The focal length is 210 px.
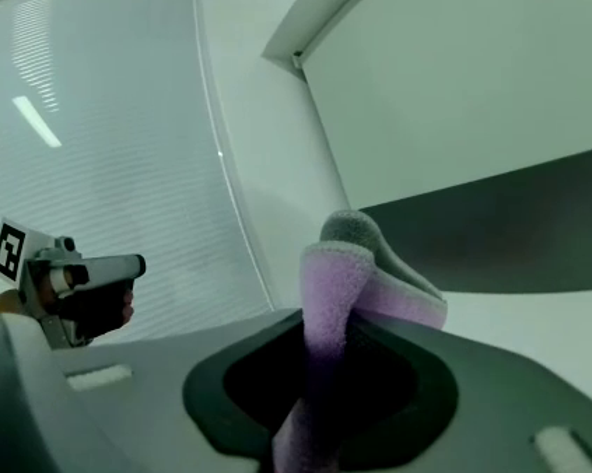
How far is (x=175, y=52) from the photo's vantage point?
616 mm

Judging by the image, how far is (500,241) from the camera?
29.4 centimetres

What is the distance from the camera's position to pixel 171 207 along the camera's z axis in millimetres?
632

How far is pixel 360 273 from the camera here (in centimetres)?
8.1

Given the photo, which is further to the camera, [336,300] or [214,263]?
[214,263]

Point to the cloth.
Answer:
(337, 304)

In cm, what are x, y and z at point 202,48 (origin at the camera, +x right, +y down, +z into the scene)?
(-42.7, -76.0, 66.1)

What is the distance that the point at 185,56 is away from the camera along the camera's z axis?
0.636m

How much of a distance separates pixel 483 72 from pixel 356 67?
446mm

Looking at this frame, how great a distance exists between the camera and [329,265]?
0.084 metres

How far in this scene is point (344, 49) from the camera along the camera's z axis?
60.9 cm

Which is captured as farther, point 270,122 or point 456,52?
point 270,122

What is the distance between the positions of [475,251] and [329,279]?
43.7cm

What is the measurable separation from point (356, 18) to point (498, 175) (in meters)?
0.763

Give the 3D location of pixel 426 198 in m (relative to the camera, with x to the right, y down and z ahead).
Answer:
(0.280, -0.079, 0.397)

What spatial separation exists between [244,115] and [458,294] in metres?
0.892

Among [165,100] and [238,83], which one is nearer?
[165,100]

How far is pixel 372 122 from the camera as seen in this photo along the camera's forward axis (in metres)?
0.643
